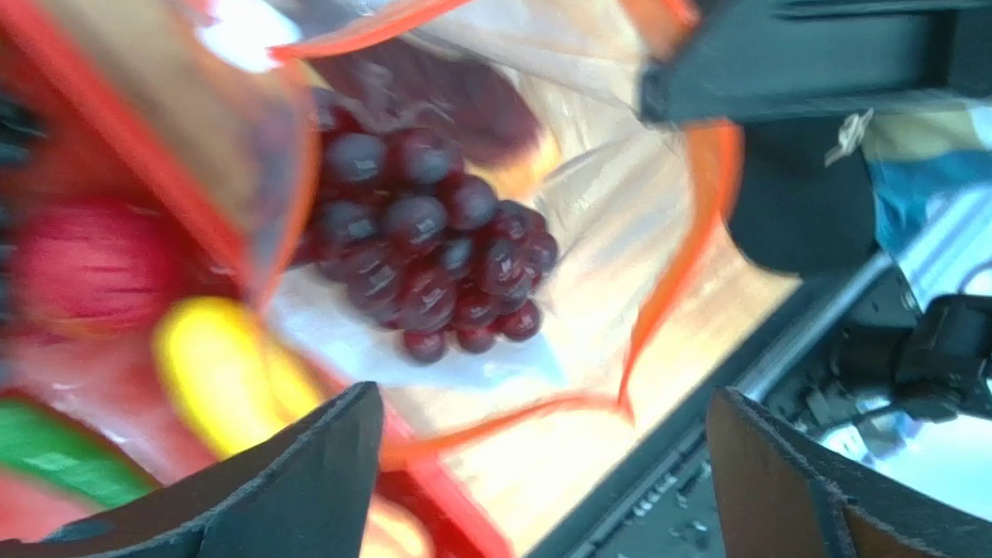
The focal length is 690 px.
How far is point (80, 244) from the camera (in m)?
0.301
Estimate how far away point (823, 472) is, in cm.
9.5
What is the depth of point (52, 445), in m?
0.323
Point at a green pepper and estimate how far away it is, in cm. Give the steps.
Position in the image: (21, 437)
Endpoints: (48, 483), (71, 424)
Size in pixels = sqrt((71 - 48)^2 + (483 - 424)^2) = 63 px
True size ≈ 2.9 cm
Distance = focal length * true size / size in pixels = 690 * 2.9 / 63 = 31.8 cm
